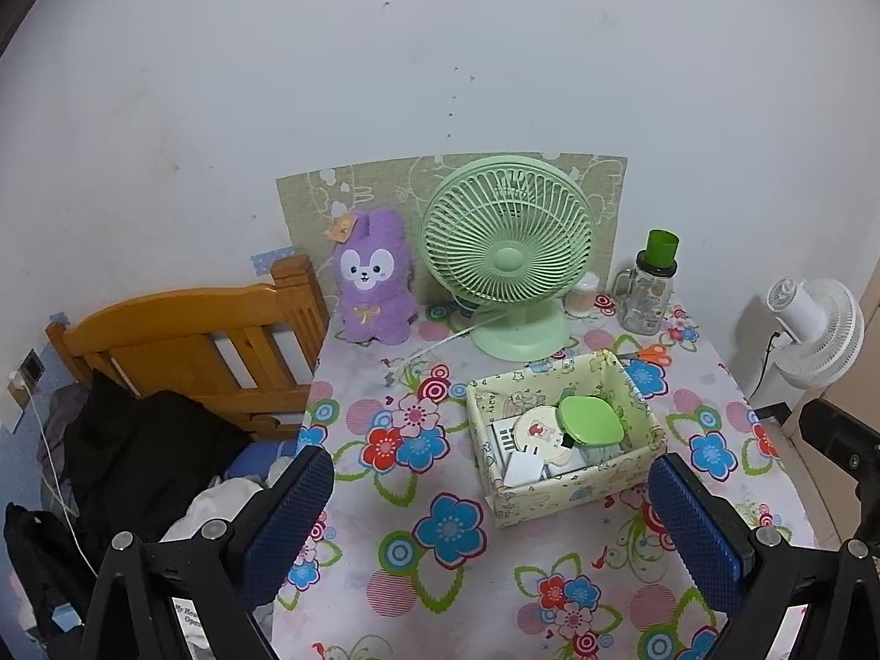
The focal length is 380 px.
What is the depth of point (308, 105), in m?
0.45
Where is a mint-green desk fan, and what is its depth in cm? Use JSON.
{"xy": [506, 231], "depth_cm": 41.3}
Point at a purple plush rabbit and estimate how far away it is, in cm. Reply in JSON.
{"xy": [373, 265], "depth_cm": 57.3}
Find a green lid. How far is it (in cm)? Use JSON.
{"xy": [661, 245], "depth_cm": 54.1}
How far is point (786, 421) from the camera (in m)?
1.24
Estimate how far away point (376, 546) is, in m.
0.39
